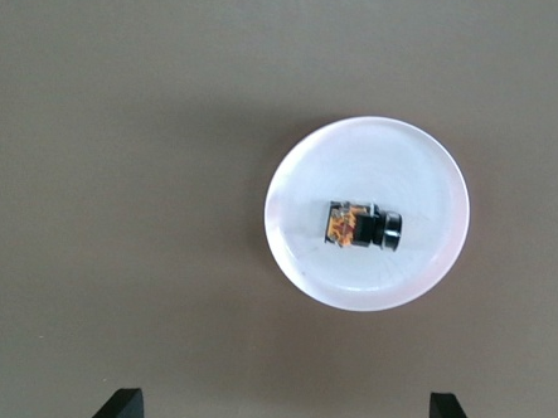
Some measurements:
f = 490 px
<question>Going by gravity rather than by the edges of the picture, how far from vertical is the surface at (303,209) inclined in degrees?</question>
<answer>85</answer>
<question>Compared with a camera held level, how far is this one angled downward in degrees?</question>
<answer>72</answer>
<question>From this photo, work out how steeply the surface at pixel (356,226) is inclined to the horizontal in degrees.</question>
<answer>9</answer>
